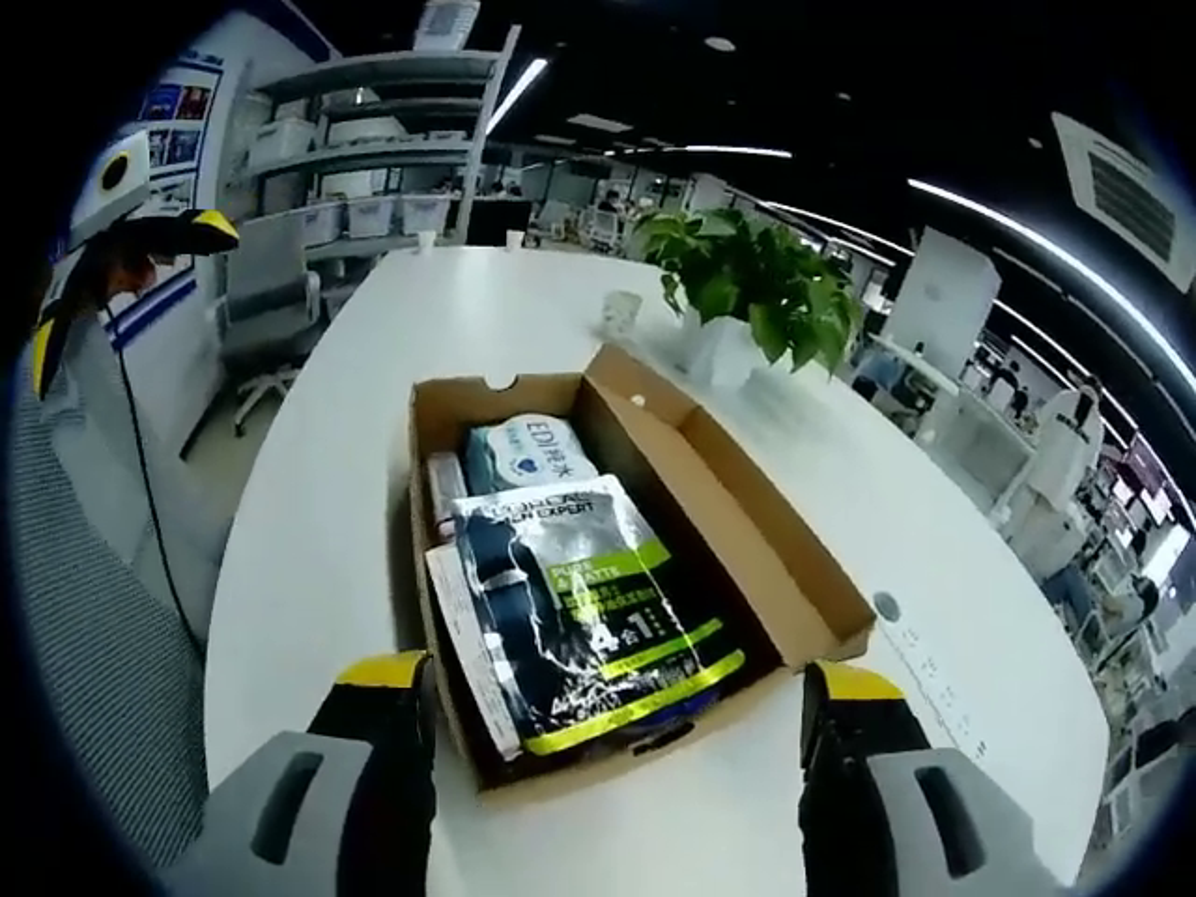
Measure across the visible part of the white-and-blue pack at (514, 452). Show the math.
True size ≈ 9.6 cm
Endpoints: (463, 460), (579, 443)
Size in the image = √((579 − 463)² + (460 − 443)²) = 117 px
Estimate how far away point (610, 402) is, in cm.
32.3
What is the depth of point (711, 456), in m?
0.41
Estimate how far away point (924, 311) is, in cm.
361.9
